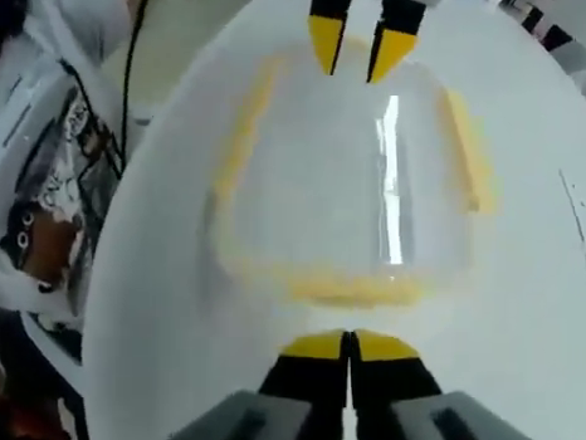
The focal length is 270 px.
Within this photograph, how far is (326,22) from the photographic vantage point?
12.4cm

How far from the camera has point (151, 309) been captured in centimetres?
16.9

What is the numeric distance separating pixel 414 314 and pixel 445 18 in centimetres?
72.5

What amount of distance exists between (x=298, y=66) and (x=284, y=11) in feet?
0.67

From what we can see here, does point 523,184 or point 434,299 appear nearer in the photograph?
point 434,299

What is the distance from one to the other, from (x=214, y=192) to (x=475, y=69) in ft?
1.55

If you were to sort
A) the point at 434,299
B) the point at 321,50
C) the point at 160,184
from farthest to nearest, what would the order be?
1. the point at 160,184
2. the point at 434,299
3. the point at 321,50

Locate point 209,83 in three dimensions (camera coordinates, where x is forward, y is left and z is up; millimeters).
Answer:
(271, 105, 156)

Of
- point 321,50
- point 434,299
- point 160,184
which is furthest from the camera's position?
point 160,184

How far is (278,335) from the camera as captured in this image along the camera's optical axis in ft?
0.54

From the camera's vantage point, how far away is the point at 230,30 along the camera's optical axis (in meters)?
0.33

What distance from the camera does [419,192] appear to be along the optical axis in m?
0.21

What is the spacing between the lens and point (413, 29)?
118 millimetres

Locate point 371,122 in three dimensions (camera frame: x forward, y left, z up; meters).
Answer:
(0.248, -0.077, 0.100)

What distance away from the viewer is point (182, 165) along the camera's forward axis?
0.22 meters

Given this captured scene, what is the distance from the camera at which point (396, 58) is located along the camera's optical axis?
13.8 centimetres

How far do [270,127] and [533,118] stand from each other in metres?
0.44

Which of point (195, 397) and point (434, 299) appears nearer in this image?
point (195, 397)

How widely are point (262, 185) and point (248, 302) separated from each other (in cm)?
9.2

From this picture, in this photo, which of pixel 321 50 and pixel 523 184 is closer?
pixel 321 50

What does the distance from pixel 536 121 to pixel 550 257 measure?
0.920ft

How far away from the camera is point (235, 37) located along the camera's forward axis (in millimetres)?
323

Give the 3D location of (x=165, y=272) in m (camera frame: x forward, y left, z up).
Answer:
(0.181, 0.098, -0.038)
